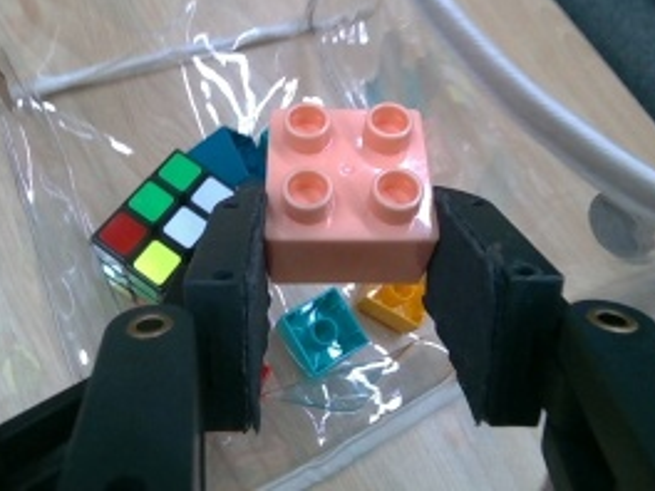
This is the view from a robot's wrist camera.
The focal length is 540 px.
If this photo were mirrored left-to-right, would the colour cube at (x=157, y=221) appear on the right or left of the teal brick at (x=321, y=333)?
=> Right.
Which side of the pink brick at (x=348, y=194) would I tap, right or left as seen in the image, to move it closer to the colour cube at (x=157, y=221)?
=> Right.
